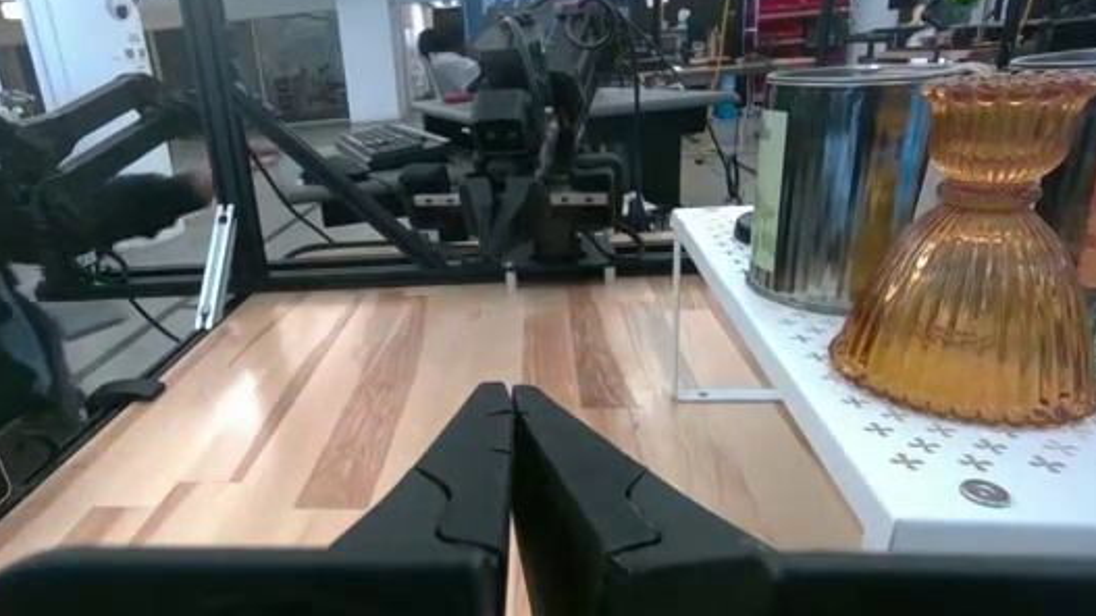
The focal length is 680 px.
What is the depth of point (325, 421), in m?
0.493
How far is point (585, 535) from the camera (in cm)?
6.5
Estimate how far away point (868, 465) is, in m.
0.174
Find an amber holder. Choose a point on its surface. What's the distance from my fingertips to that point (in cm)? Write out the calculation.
Where the fingertips would meet: at (516, 415), depth ≈ 10.9 cm
Amber holder: at (984, 273), depth ≈ 19.0 cm
Forward = object depth − fingertip depth = 19.0 − 10.9 = 8.1 cm
Right of the fingertips ≈ 14.0 cm
Down from the fingertips ≈ -2.6 cm
Distance = √(forward² + right² + down²) = √(8.1² + 14.0² + (-2.6)²) = 16.4 cm
